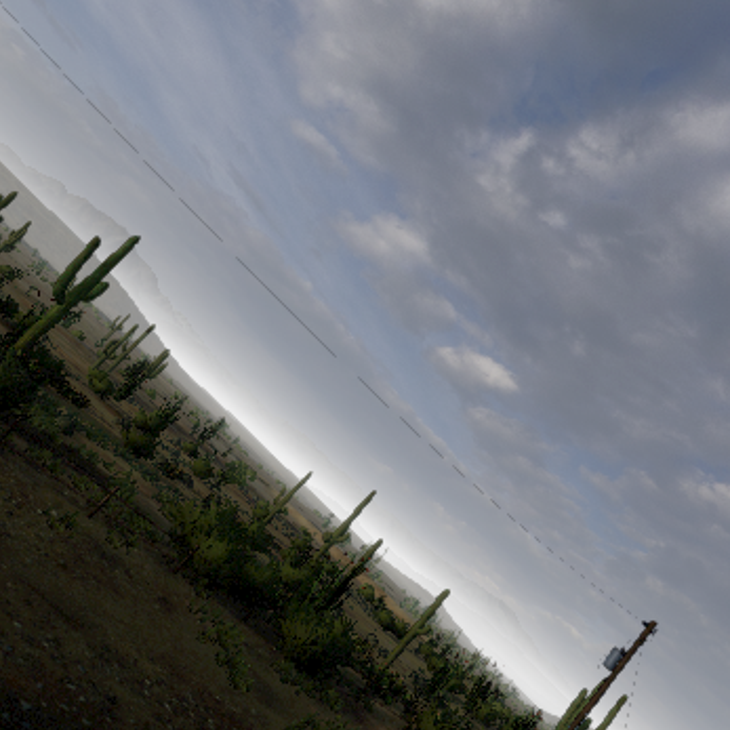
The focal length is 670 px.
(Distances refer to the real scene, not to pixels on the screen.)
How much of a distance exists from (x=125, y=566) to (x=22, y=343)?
61.5 feet

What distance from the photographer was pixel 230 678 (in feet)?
44.7

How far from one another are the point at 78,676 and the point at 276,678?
8069 mm

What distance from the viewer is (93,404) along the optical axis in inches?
1943

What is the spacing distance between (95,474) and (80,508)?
21.1ft

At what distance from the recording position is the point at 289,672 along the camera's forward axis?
645 inches

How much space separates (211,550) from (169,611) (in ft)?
10.0

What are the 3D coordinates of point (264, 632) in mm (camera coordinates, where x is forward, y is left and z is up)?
(19379, 2919, -7945)

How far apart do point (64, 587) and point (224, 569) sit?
624 cm

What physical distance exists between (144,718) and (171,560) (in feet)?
27.6

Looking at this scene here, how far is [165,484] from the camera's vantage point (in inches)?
1516

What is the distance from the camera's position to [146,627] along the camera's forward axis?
12.7 m

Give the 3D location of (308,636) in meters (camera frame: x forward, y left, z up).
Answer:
(17.79, 1.51, -7.46)

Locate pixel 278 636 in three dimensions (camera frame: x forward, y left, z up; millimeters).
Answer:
(20086, 2591, -8388)

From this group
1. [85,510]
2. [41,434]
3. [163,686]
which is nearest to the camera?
[163,686]

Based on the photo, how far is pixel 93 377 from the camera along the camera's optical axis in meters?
62.0

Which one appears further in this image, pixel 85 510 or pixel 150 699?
pixel 85 510

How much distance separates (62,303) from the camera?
3095 cm

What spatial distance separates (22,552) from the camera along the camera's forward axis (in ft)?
37.8

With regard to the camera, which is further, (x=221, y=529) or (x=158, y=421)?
(x=158, y=421)

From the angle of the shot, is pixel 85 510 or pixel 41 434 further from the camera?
pixel 41 434

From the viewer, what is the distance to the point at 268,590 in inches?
777

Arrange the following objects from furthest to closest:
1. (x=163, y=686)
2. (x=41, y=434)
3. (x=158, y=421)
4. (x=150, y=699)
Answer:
(x=158, y=421), (x=41, y=434), (x=163, y=686), (x=150, y=699)
